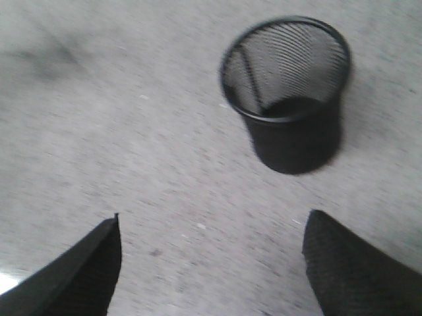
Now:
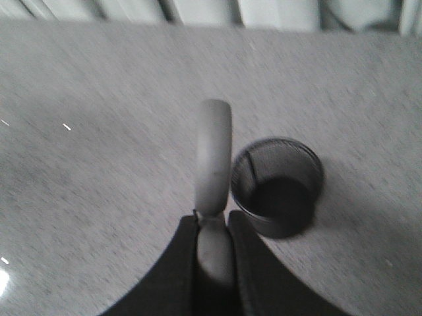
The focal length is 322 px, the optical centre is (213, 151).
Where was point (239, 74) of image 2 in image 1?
out of view
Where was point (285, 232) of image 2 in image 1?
[307, 160]
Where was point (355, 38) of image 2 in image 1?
out of view
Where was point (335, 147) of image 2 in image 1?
[357, 54]
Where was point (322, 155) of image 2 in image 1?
hidden
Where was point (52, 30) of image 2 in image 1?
out of view
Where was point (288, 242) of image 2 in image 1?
[312, 175]
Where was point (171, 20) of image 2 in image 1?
out of view
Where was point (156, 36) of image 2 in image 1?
out of view
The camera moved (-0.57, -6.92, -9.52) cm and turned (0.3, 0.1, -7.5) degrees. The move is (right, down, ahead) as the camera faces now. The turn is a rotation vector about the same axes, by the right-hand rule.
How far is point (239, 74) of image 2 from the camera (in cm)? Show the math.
Match in image 1: out of view, so can't triangulate
Depth ≈ 50.5 cm
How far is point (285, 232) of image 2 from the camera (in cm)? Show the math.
Match in image 1: (307, 160)
Lens distortion: small
Without the rotation = (307, 160) rotated by (-0.3, -0.1, 7.5) degrees = (304, 174)
Shift in y = 174 − 232 = -58 px
Pixels from centre = 174 − 151 = 23 px
Depth = (focal length × move down − pixels from centre × move ahead) ÷ shift = (322 × (-6.92) − 23 × (-9.52)) ÷ (-58) = (-2228.24 − (-218.96)) ÷ (-58) = -2009.28 ÷ (-58) = 34.6 cm
